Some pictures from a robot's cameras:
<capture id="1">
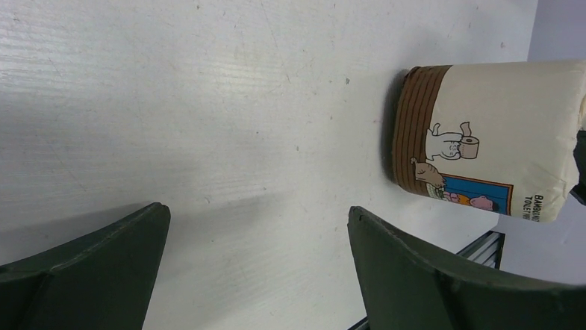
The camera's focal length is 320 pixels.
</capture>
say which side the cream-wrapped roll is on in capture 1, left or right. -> Right
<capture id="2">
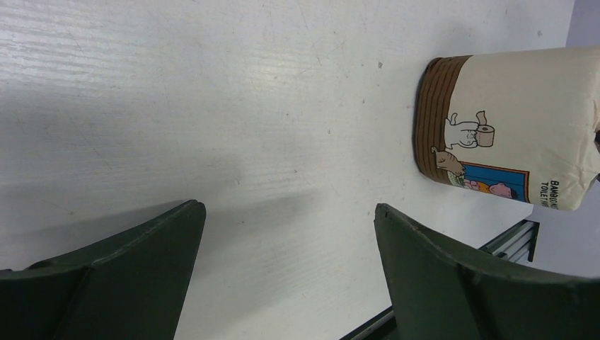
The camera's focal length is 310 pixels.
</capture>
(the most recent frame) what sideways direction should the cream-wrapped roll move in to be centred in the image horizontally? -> Left
